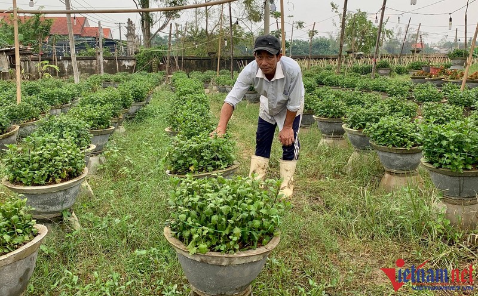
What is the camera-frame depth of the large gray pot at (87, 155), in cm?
427.5
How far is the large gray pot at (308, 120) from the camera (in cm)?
702.3
